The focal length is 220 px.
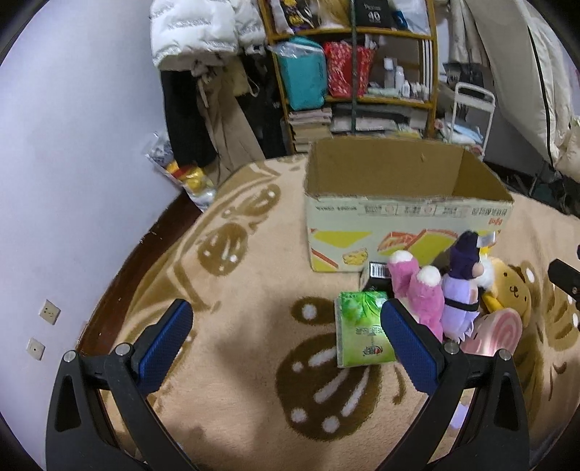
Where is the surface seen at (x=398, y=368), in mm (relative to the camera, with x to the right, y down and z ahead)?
(115, 136, 179)

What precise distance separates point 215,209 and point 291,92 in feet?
2.228

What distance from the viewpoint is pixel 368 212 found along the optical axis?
0.620 feet

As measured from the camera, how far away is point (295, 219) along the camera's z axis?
34.2 cm

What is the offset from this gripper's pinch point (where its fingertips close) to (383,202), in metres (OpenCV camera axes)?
(0.082, -0.064, 0.047)

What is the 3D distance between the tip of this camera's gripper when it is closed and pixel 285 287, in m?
0.136

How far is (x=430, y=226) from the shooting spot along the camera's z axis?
18.7cm

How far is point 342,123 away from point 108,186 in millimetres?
1087

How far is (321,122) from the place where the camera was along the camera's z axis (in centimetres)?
89.4

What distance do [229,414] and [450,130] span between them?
3.339 feet

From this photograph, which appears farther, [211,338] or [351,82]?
[351,82]

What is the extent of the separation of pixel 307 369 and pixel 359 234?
0.144 m

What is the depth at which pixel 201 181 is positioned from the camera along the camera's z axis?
3.283 feet

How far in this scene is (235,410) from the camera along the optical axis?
0.572 ft

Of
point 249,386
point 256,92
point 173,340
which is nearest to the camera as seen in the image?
point 173,340

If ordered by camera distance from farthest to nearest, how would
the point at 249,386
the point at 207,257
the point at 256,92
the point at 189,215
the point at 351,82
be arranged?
the point at 189,215, the point at 256,92, the point at 351,82, the point at 207,257, the point at 249,386

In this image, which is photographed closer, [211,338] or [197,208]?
[211,338]

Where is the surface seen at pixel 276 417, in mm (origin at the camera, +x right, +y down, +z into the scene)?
(-10, 177, 166)

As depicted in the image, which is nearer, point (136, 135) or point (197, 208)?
point (136, 135)

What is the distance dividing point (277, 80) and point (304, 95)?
204mm

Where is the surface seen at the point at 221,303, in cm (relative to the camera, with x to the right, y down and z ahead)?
(-8.4, 8.6, 27.0)

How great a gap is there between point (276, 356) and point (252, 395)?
0.051m

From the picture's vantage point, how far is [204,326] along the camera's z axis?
0.250 metres

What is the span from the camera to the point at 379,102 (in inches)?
31.47

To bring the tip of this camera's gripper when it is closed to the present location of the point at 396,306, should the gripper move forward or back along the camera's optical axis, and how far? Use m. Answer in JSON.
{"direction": "back", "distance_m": 0.037}

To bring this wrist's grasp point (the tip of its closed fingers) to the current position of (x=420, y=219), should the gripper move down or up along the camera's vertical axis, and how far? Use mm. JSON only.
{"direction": "up", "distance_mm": 51}

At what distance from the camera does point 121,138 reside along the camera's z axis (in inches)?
28.38
